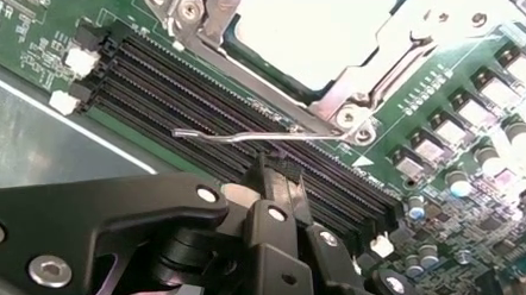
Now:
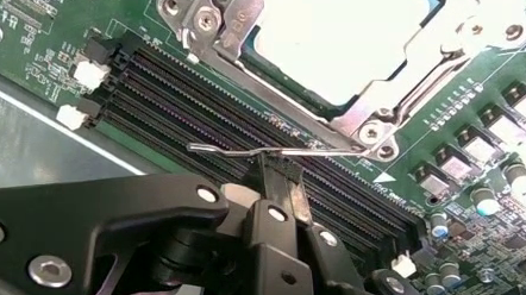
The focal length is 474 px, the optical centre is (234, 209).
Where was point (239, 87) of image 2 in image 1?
[223, 74]
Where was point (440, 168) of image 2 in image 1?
[415, 151]
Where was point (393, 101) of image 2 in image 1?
[367, 86]
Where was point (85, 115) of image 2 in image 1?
[76, 101]
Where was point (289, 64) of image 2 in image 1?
[270, 51]
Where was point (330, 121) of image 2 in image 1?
[309, 106]
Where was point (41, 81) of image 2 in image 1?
[35, 69]
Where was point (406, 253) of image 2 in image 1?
[384, 234]
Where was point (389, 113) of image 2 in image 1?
[365, 98]
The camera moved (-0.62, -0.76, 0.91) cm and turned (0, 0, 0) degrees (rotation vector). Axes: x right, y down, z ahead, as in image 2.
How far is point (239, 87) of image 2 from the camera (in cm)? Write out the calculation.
In image 1: (223, 74)
Lens distortion: small
Corrected for the turn = (223, 74) rotated by (0, 0, 0) degrees = (223, 74)
Parallax in x = 223 - 239 = -16 px
Pixels from centre = 223 - 234 = -11 px
Depth = (focal length * move right - pixels from centre * move ahead) / parallax = (474 * (-0.62) - (-11) * 0.91) / (-16) = (-293.88 - (-10.01)) / (-16) = -283.87 / (-16) = 17.7 cm
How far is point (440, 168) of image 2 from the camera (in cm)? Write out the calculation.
In image 1: (415, 151)
Lens distortion: small
Corrected for the turn = (415, 151) rotated by (0, 0, 0) degrees = (415, 151)
Parallax in x = 415 - 440 = -25 px
Pixels from centre = 415 - 234 = 181 px
Depth = (focal length * move right - pixels from centre * move ahead) / parallax = (474 * (-0.62) - 181 * 0.91) / (-25) = (-293.88 - 164.71) / (-25) = -458.59 / (-25) = 18.3 cm
